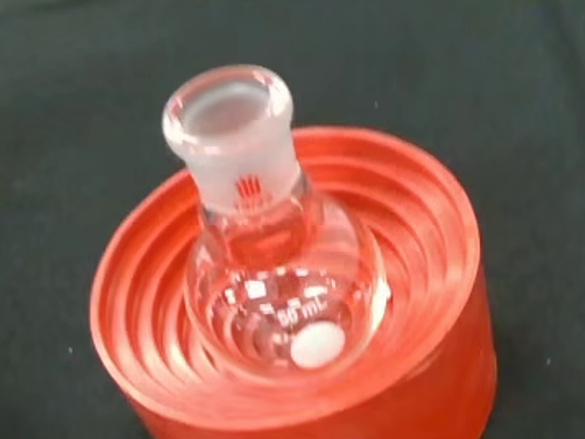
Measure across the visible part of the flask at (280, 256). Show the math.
Real size ~ 6.9 cm
Opposite edges: (252, 66), (298, 373)
Size in pixels = sqrt((298 - 252)**2 + (373 - 66)**2) = 310 px
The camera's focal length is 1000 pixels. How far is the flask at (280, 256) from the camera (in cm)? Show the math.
Distance from the camera = focal length * real size / size in pixels = 1000 * 6.9 / 310 = 22.3 cm
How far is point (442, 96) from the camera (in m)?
0.336
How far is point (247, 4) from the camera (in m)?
0.397
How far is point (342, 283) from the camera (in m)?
0.234
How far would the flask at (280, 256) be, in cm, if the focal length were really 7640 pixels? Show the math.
Distance from the camera = focal length * real size / size in pixels = 7640 * 6.9 / 310 = 170.1 cm
